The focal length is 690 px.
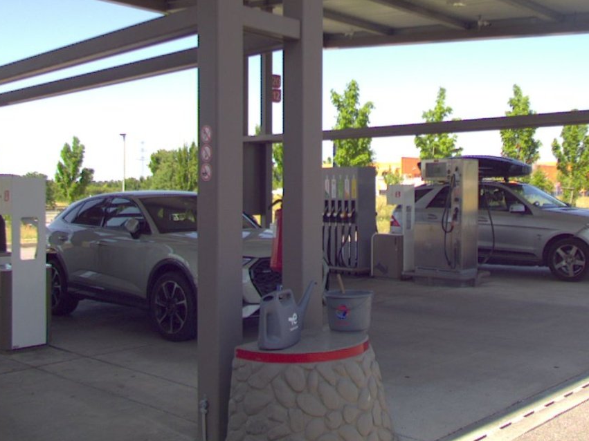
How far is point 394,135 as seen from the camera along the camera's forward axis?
40.4 ft

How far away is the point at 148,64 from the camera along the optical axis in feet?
18.6

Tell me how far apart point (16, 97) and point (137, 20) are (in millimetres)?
3559

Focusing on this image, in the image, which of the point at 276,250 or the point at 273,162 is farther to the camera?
the point at 273,162

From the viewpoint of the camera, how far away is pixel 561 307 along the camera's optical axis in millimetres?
8864

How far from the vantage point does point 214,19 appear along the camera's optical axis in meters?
3.88

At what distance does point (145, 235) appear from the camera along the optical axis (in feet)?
24.8

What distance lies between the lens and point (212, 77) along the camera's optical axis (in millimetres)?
3933

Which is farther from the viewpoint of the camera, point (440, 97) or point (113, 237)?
point (440, 97)

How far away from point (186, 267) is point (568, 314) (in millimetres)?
4648

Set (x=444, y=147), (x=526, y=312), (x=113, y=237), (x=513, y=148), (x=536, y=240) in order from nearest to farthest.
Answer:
(x=113, y=237)
(x=526, y=312)
(x=536, y=240)
(x=513, y=148)
(x=444, y=147)

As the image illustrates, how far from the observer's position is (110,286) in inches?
314

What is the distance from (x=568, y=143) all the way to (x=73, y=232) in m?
28.2

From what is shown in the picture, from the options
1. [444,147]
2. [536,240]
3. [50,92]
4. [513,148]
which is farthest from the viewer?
[444,147]

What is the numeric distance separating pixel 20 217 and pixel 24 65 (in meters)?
1.58

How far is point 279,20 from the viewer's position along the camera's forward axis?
4.22 m

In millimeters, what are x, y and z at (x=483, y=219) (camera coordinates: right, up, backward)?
(3362, 24, -12179)

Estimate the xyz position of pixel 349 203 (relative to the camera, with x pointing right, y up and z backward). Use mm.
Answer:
(1028, 305, -12687)

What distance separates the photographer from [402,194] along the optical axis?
11.9 m

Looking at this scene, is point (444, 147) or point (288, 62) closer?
point (288, 62)

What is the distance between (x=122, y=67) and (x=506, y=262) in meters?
8.45

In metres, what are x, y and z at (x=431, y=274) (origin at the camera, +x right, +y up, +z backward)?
(2.29, -0.86, -11.46)

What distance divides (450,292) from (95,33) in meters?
7.29
